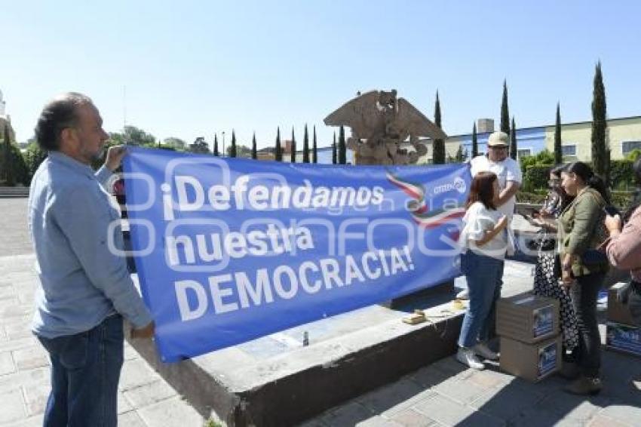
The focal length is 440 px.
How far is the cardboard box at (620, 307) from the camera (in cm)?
403.5
